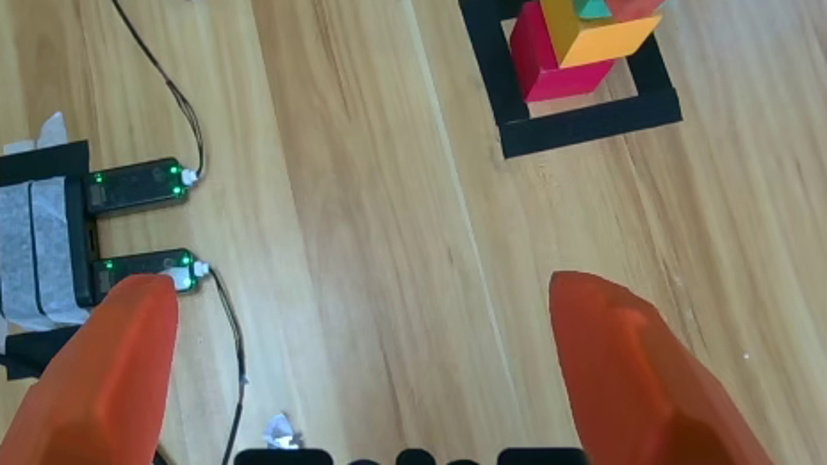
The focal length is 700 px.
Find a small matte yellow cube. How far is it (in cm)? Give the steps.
Position in the image: (580, 40)
Endpoints: (542, 4), (631, 53)
Size in the image = √((631 - 542)² + (53 - 4)²) = 102 px
True size ≈ 5.0 cm
Distance = focal length · true size / size in the image = 700 · 5.0 / 102 = 34.3 cm
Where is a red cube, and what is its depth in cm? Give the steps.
Position in the image: (544, 82)
Endpoints: (512, 37), (585, 93)
Size in the image = √((585 - 512)² + (93 - 37)²) = 92 px
True size ≈ 5.1 cm
Distance = focal length · true size / size in the image = 700 · 5.1 / 92 = 38.8 cm
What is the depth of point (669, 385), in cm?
10.4
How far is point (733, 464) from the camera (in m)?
0.09
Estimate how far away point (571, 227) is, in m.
0.38
